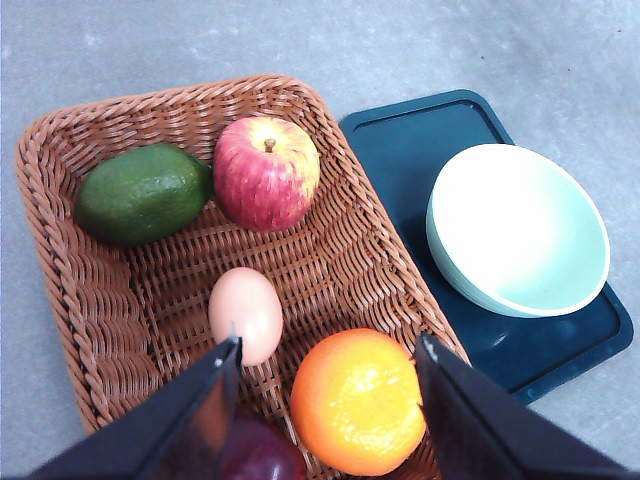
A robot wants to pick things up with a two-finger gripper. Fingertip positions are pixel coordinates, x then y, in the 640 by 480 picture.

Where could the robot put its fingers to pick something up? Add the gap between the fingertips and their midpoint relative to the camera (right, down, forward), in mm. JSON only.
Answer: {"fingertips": [[505, 253], [520, 358]], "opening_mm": 79, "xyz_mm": [130, 47, 331]}

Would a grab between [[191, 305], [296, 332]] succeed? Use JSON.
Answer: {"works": true}

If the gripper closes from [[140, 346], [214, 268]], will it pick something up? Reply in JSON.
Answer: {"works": false, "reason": "slips"}

